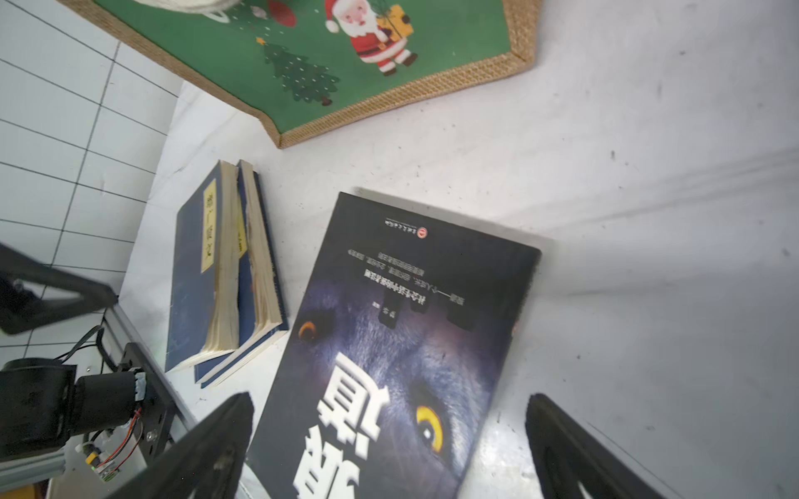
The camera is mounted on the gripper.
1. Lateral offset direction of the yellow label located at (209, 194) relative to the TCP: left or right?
left
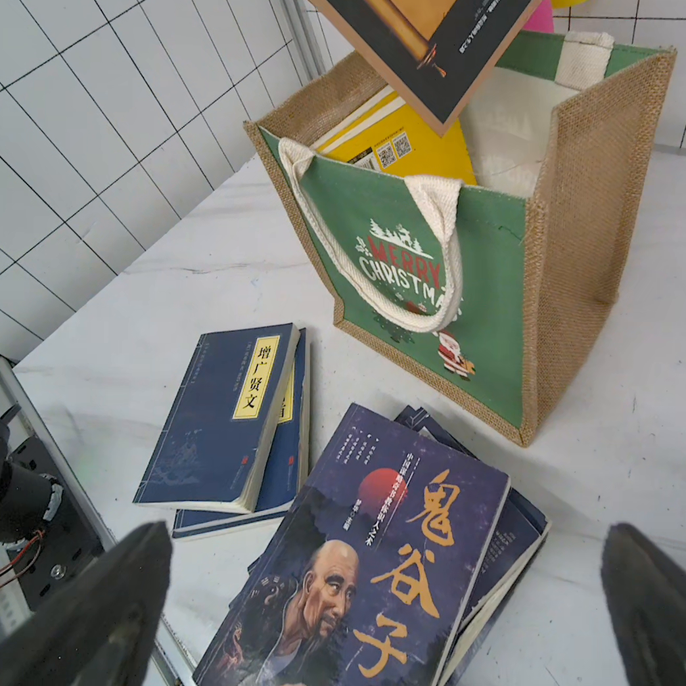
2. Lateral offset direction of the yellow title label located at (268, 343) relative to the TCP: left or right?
left
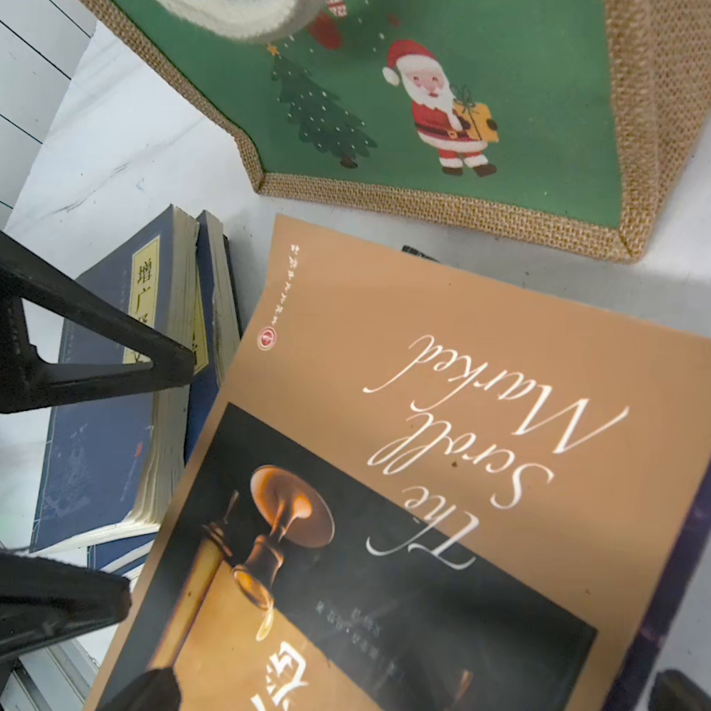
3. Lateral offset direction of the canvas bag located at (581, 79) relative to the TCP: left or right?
right
